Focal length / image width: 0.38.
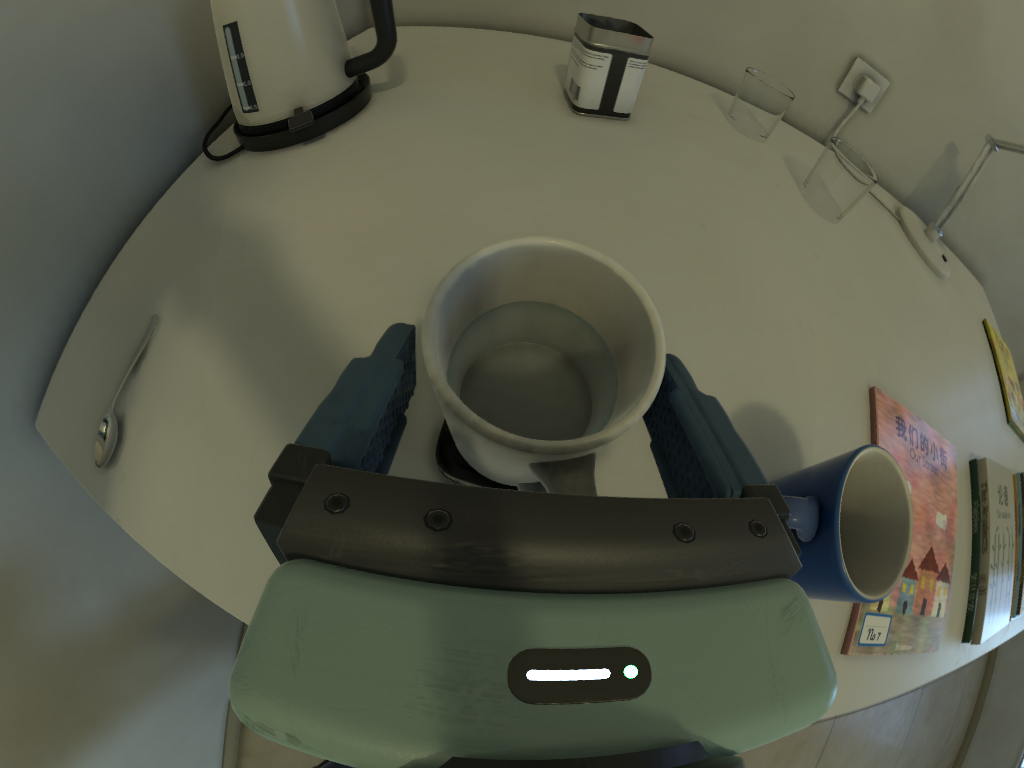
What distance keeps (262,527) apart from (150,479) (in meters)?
0.246

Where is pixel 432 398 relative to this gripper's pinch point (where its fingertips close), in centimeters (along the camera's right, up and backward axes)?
(-5.6, -1.5, -7.4)

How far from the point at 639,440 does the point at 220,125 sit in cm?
63.1

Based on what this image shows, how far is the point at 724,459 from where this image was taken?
9.5 cm

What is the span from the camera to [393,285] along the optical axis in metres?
0.256

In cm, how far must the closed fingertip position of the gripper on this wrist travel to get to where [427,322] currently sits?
5.2

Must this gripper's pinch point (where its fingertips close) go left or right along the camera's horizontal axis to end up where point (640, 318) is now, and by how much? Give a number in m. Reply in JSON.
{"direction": "right", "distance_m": 0.037}

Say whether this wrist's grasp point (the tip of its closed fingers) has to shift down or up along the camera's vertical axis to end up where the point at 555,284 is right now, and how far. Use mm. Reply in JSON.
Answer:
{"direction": "up", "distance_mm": 35}

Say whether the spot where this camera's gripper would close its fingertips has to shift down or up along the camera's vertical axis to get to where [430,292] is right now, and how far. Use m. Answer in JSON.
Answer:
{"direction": "up", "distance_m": 0.056}

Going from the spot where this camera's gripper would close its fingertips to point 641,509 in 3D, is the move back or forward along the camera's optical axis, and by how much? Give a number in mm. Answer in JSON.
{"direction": "back", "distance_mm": 87}

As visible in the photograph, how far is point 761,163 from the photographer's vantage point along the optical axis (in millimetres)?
378

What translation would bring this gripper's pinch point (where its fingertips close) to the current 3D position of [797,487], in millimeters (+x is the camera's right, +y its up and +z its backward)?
(139, -60, -5)

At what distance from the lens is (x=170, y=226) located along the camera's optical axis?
273 millimetres

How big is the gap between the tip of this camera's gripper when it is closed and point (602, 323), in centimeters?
3.5

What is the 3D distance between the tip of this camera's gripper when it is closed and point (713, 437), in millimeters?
74

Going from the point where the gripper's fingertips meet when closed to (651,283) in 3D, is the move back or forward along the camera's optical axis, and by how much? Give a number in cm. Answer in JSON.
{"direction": "forward", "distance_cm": 12.1}

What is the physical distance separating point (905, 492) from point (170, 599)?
94.2 centimetres

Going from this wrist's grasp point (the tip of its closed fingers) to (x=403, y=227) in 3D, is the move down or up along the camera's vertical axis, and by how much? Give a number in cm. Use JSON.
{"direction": "up", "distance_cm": 11.6}

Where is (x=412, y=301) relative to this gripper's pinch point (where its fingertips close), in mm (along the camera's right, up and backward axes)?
(-76, 49, -99)

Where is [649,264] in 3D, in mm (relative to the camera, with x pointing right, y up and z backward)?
(108, 94, -281)
